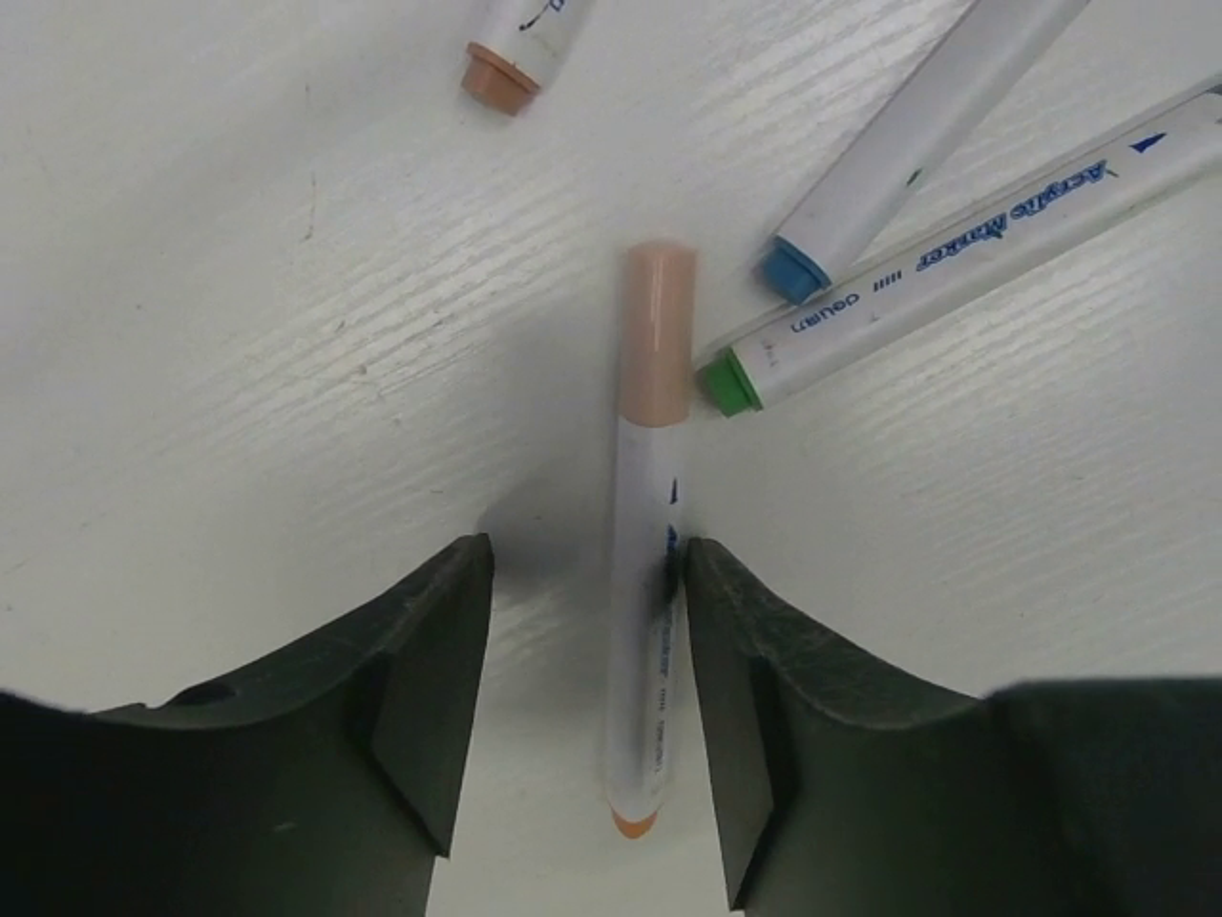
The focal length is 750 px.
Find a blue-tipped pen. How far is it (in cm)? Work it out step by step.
Pixel: (898, 134)
Edge pixels: (884, 106), (944, 160)
Span in the image = sqrt((944 - 884)^2 + (160 - 106)^2) = 81 px
Real span: about 1.3 cm
Distance from the camera = focal length * real span / span in the image = 750 * 1.3 / 81 = 12.0 cm
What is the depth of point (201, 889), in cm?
5.4
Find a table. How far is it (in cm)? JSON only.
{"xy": [231, 344], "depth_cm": 14.0}
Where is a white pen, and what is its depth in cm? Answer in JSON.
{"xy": [648, 633], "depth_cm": 15.1}
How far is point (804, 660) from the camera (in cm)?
8.5
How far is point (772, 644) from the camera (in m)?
0.090
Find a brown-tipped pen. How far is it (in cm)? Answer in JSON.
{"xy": [512, 46], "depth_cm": 11.6}
